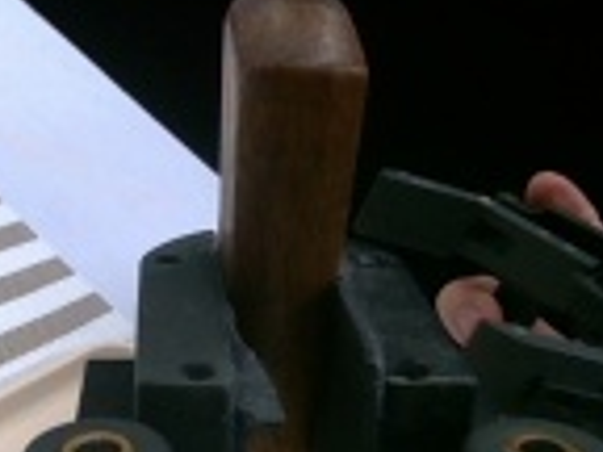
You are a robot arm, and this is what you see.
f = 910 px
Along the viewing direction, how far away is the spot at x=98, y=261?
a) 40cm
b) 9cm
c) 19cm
a) 40cm
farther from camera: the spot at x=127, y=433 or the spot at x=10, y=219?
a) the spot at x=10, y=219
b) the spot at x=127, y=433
a) the spot at x=10, y=219
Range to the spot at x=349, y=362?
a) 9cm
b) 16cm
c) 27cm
a) 9cm
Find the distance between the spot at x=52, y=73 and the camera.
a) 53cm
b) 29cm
a) 53cm
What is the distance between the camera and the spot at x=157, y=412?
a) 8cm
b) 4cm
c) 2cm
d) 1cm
a) 8cm
